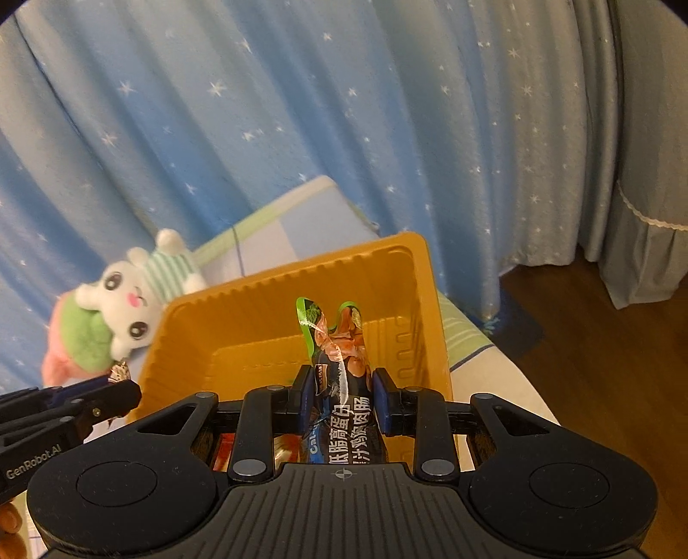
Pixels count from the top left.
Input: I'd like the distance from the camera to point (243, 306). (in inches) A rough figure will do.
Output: roughly 12 inches
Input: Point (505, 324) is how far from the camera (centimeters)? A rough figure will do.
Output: roughly 103 centimeters
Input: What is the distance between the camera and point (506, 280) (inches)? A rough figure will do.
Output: roughly 44 inches
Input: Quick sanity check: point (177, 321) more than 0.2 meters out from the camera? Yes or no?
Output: yes
